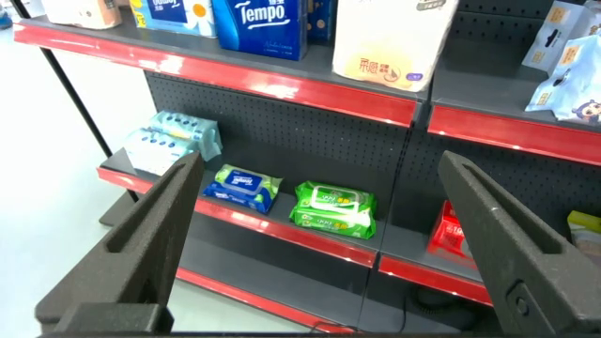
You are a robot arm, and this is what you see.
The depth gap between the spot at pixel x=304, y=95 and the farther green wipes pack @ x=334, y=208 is 21.8 cm.
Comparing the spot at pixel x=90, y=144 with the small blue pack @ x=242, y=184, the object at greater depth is the spot at pixel x=90, y=144.
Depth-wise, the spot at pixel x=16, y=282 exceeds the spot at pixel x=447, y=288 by 51.7 cm.
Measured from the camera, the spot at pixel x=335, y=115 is 79.2 cm away.
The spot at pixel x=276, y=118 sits 85.9 cm from the camera.
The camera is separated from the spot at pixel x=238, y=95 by 83.8 cm.
